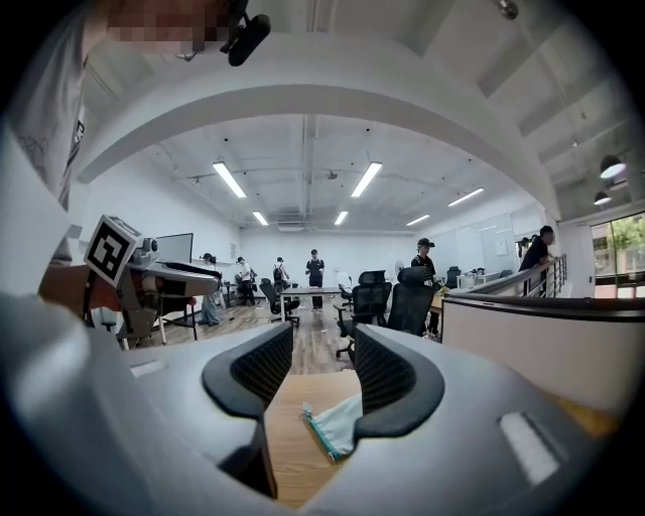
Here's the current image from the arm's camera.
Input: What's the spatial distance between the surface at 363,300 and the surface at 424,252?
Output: Approximately 127.5 centimetres
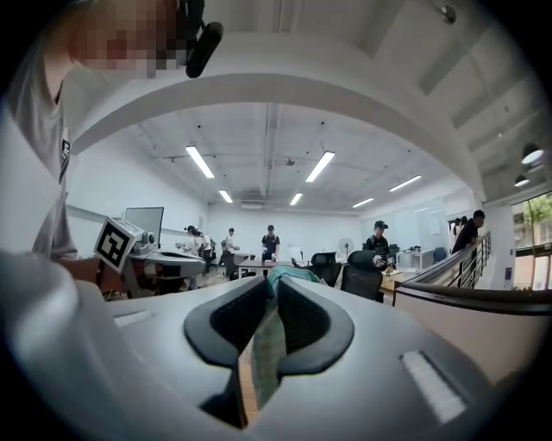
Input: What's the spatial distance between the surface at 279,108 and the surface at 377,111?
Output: Approximately 177.4 centimetres
